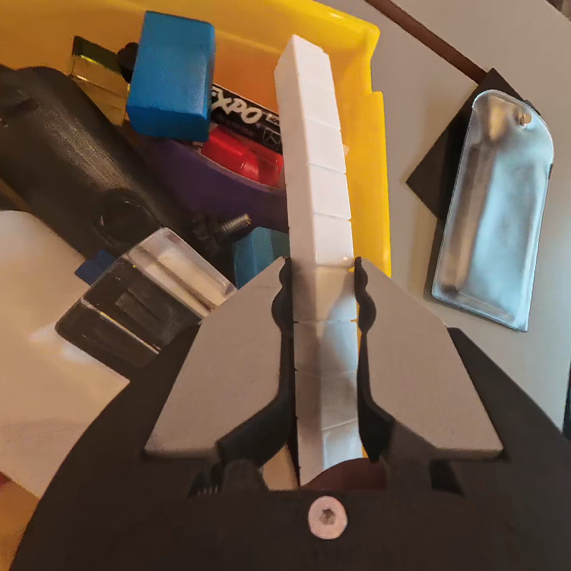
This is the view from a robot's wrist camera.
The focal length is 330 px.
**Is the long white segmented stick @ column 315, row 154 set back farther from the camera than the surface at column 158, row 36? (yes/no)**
No

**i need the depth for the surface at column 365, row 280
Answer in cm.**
Estimated at 11.6 cm.

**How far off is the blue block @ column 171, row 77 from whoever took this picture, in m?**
That's 0.145 m.

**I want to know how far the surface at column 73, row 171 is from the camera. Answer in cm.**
13.3 cm.

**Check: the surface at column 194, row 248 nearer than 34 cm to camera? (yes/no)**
Yes

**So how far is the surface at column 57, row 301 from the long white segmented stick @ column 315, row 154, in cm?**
11.0 cm or so.

